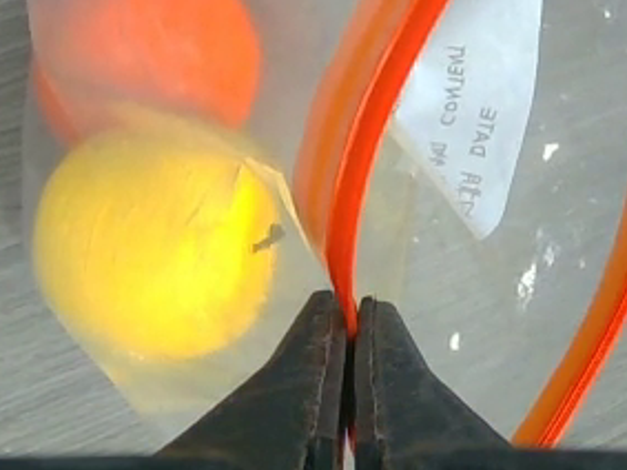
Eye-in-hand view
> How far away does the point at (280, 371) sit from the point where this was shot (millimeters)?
Somewhere near 107 mm.
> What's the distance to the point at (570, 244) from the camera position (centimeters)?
44.8 cm, roughly.
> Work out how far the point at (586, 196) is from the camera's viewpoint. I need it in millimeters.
I'd say 445 mm.
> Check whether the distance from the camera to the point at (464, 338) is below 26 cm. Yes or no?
no
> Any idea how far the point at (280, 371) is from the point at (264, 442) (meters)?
0.022 m or so.
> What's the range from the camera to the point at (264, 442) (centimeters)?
Roughly 8.5 cm from the viewpoint.
